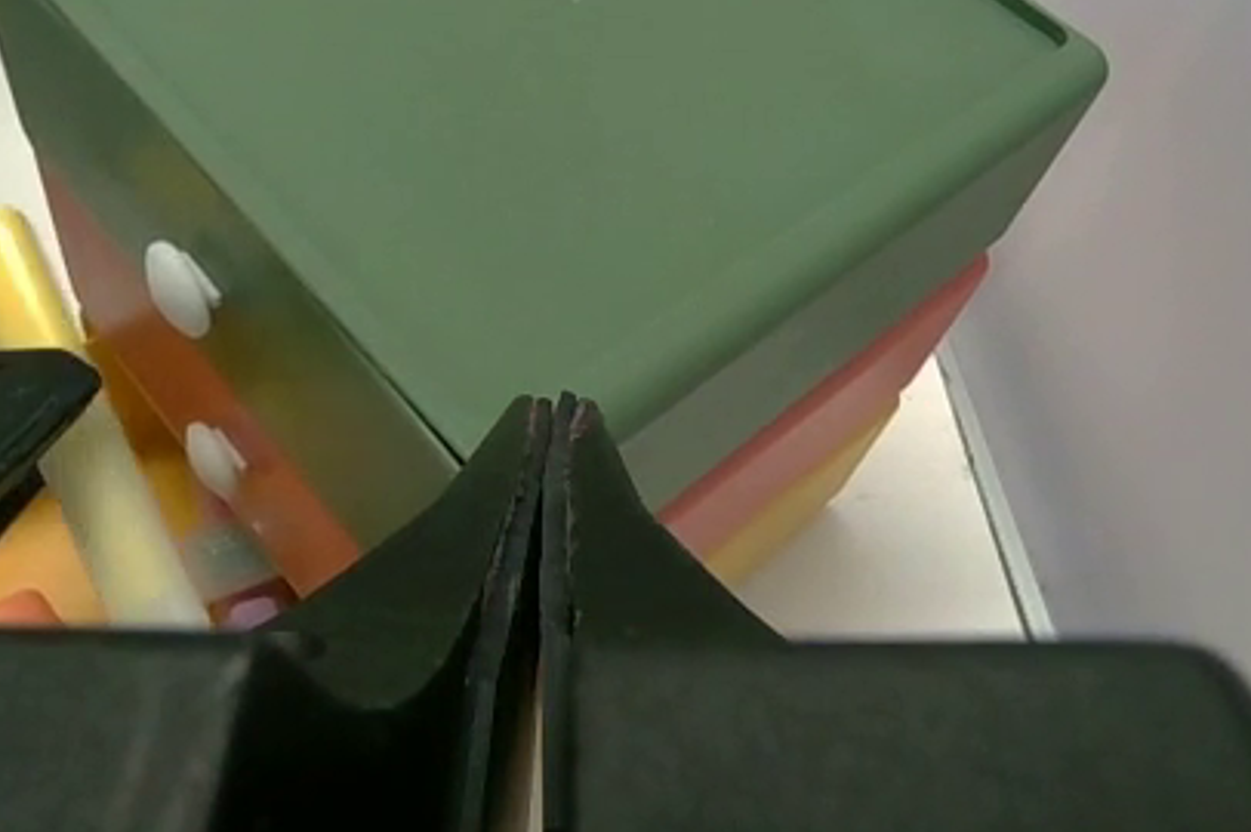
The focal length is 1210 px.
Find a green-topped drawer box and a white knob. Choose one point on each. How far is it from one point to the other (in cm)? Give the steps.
Green-topped drawer box: at (513, 75), depth ≈ 25.6 cm
White knob: at (183, 291), depth ≈ 24.2 cm
Offset in the image plane ≈ 8.0 cm
Depth offset = 25.6 - 24.2 = 1.4 cm
Straight-line distance = √(offset in the image plane² + depth offset²) = √(8.0² + 1.4²) = 8.1 cm
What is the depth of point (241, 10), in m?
0.254
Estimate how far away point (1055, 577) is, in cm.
47.1
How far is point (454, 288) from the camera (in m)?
0.218
